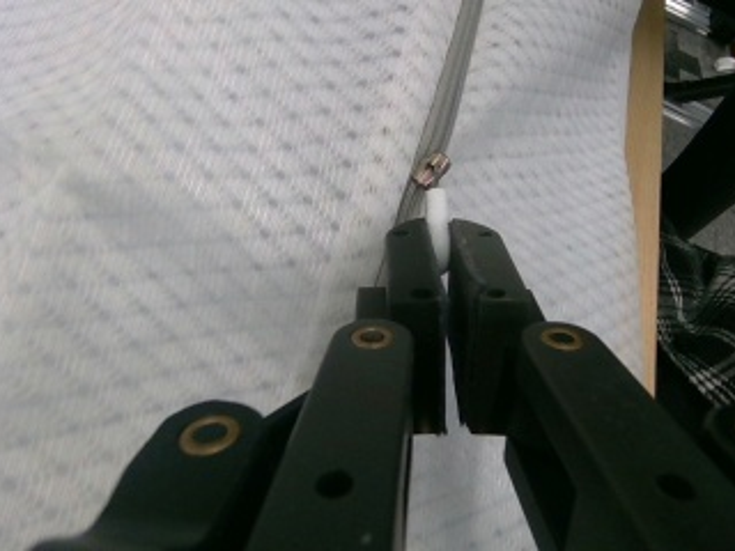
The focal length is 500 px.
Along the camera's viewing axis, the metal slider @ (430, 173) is 14.2 cm out.
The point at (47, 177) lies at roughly 12.7 cm from the camera.
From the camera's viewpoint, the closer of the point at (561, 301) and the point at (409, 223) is the point at (409, 223).
